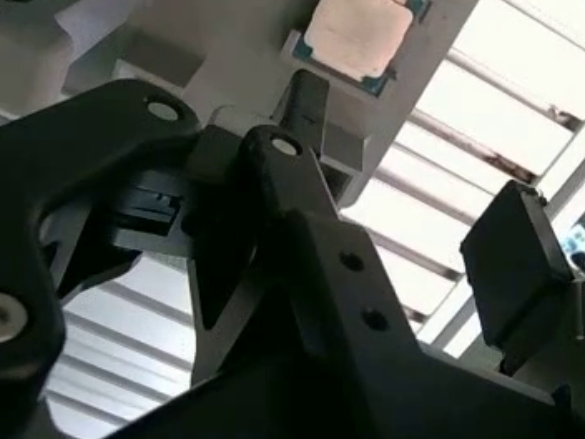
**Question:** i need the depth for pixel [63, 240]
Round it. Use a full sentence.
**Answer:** In this image, the depth of pixel [63, 240] is roughly 4 inches.

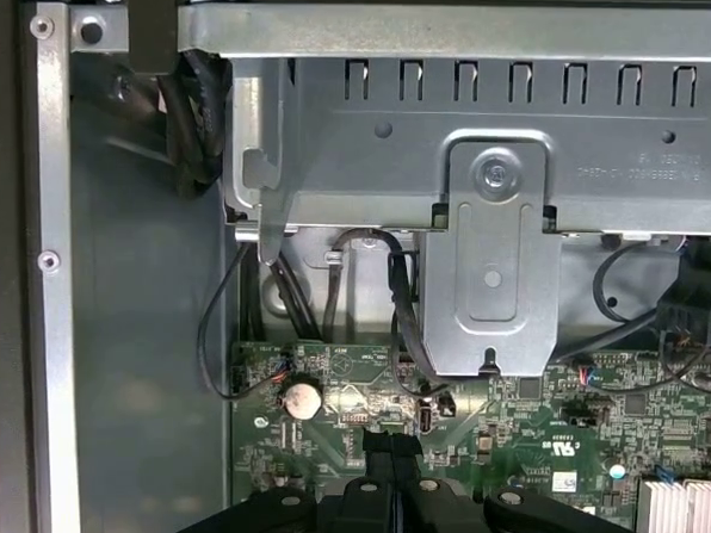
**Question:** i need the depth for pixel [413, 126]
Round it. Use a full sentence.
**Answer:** In this image, the depth of pixel [413, 126] is roughly 7 inches.

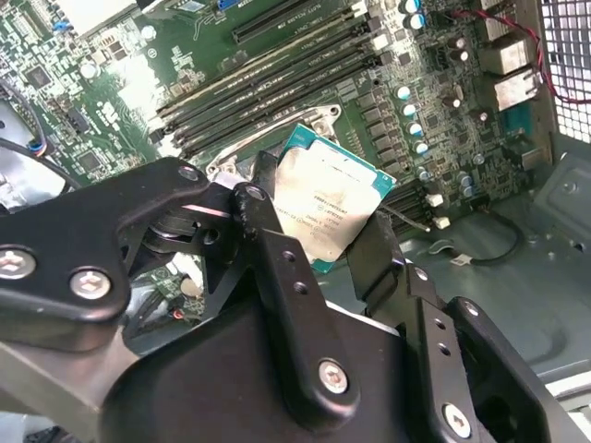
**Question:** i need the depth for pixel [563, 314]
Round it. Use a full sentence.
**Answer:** In this image, the depth of pixel [563, 314] is roughly 7 inches.

